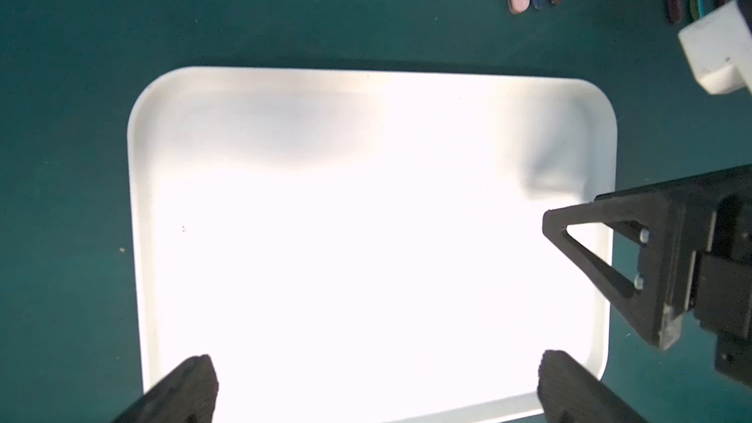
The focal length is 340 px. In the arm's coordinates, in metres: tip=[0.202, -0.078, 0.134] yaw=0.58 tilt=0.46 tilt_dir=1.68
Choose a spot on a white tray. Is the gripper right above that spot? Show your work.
White tray: at (345, 258)
Going straight down, the gripper lands at: (335, 233)
Error right in the picture ~ 0.007 m
Error up in the picture ~ -0.015 m
Picture right, in the arm's axes = (cos(yaw), sin(yaw)) = (cos(0.58), sin(0.58)) = (0.836, 0.548)
Picture up, in the arm's axes = (-sin(yaw), cos(yaw)) = (-0.548, 0.836)
Move = error right * picture right + error up * picture up = 0.007 * (0.836, 0.548) + (-0.015) * (-0.548, 0.836) = (0.014, -0.009) m
Target = tip + move = (0.202, -0.078) + (0.014, -0.009) = (0.216, -0.087) m
Distance to move = sqrt(0.014**2 + (-0.009)**2) = 0.017 m
Lined up (within 0.02 m)? 0.017 < 0.02, so yes
